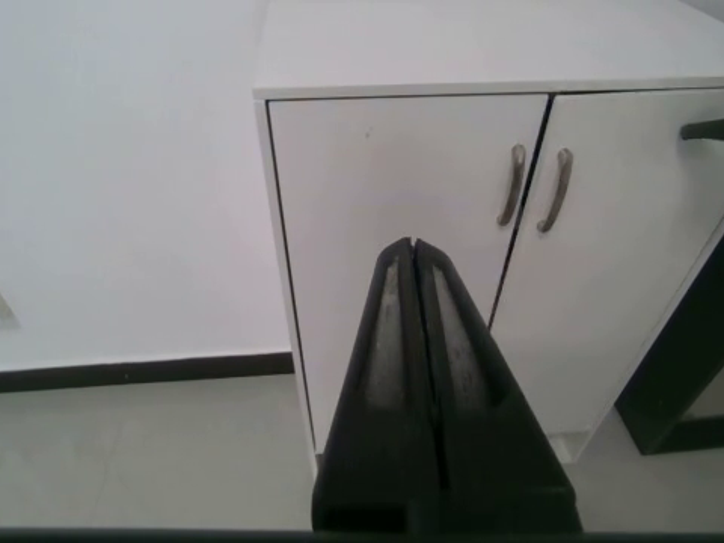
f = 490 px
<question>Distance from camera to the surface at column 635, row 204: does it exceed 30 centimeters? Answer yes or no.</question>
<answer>yes</answer>
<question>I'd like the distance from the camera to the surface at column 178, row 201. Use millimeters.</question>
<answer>approx. 889 millimeters</answer>
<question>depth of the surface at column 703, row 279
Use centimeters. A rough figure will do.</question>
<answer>approx. 87 centimeters</answer>
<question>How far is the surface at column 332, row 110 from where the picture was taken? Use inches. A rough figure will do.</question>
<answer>approx. 18 inches</answer>
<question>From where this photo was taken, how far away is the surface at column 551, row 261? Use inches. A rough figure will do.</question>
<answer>approx. 25 inches</answer>
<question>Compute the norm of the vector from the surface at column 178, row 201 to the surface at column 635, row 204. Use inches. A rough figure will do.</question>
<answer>approx. 29 inches</answer>
